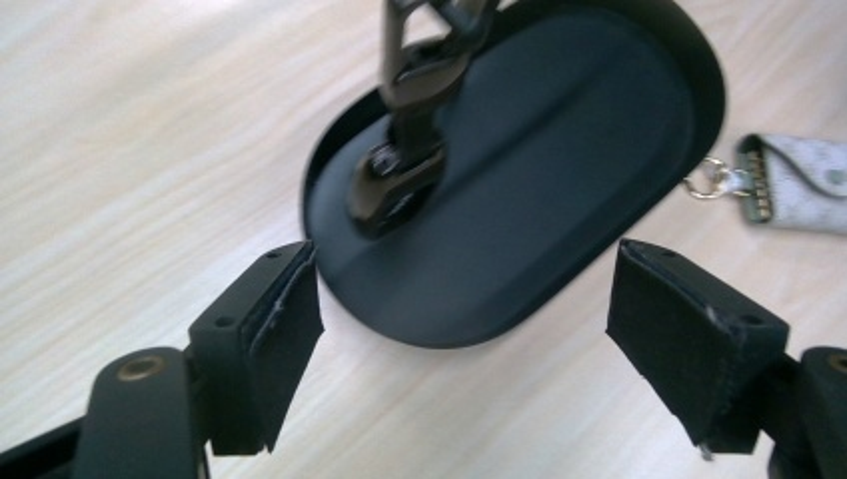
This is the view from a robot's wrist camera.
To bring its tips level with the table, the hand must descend 14cm.
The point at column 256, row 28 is 0cm above the table.
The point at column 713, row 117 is 2cm above the table.
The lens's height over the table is 25cm.
